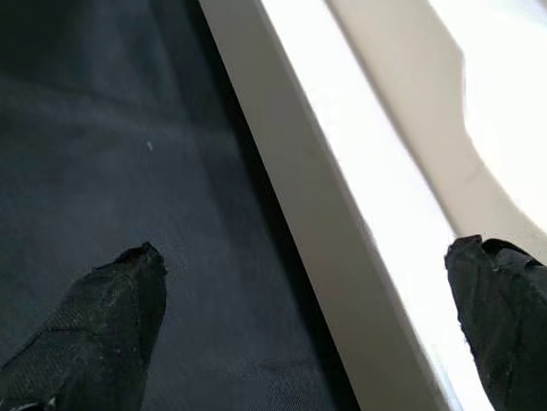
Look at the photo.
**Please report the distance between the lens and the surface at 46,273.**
12.3 centimetres

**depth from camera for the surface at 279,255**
15.6 centimetres

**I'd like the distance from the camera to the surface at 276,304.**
14.7 centimetres

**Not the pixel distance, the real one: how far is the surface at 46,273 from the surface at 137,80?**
8.0 centimetres

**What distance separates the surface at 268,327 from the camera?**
14.2 centimetres

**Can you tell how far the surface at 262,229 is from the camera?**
15.9 centimetres

